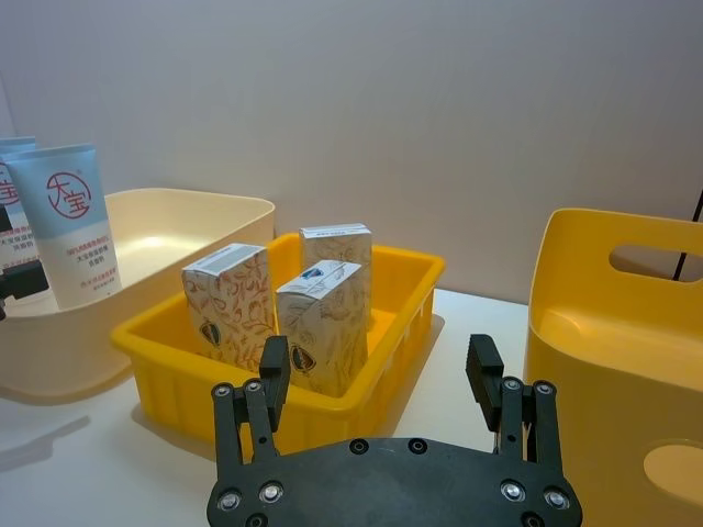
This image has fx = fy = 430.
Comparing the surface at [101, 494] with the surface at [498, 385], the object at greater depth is the surface at [101, 494].
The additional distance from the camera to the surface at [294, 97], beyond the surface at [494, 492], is 40.7 cm.
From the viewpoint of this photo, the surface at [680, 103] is 37.6 cm away.
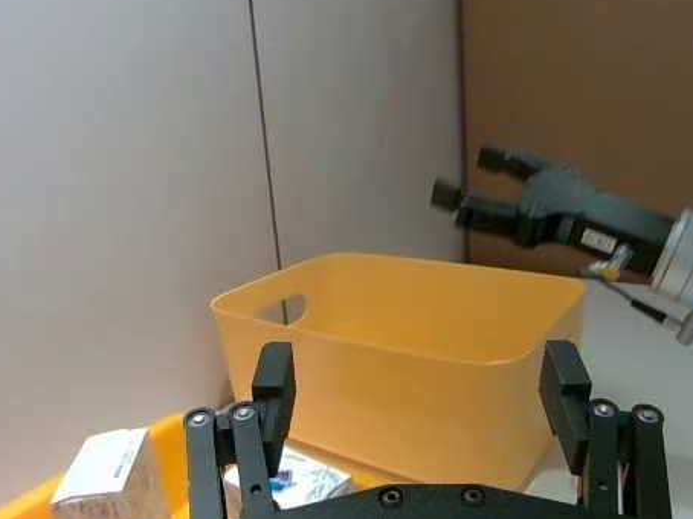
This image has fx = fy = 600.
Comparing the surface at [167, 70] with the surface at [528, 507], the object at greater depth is the surface at [167, 70].
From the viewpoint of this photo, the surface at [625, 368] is 61.0 cm away.
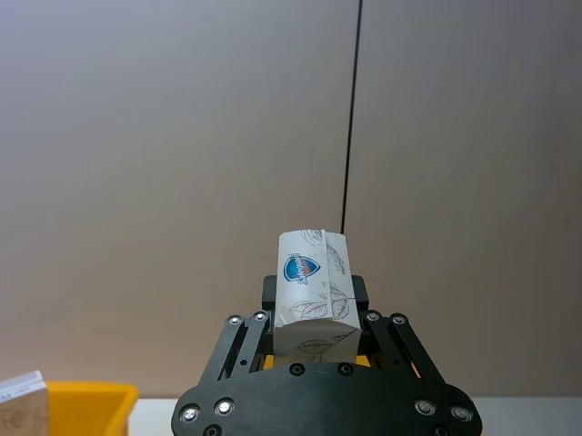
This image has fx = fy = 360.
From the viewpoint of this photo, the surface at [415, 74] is 41.8 cm away.
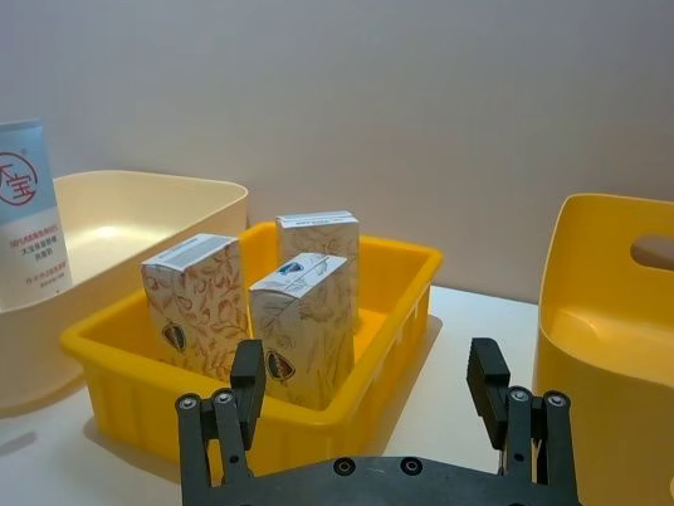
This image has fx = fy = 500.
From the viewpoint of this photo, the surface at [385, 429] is 32.9 cm away.
